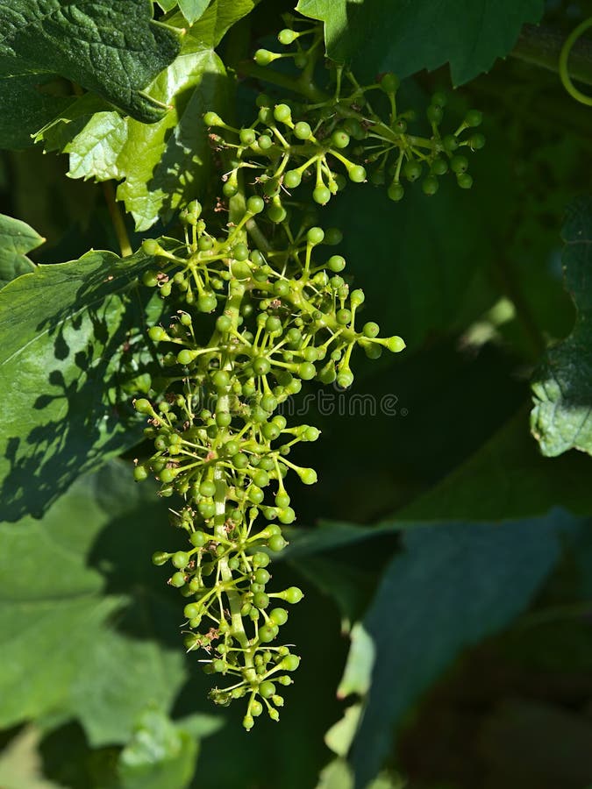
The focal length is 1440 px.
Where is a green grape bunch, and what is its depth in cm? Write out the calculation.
Pixel: (260, 354)
Edges: (213, 696), (318, 33)
Span in pixels = sqrt((318 - 213)^2 + (696 - 33)^2) = 671 px
Physical span ≈ 13.9 cm
Depth = focal length * physical span / span in pixels = 1440 * 13.9 / 671 = 29.8 cm
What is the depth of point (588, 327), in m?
0.36
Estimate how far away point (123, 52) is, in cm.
28.9
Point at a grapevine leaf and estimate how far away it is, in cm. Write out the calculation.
Pixel: (144, 145)
Edges: (74, 177), (223, 93)
Span in pixels = sqrt((223 - 74)^2 + (177 - 93)^2) = 171 px
Physical span ≈ 3.7 cm
Depth = focal length * physical span / span in pixels = 1440 * 3.7 / 171 = 31.2 cm
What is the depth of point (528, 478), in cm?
39.9
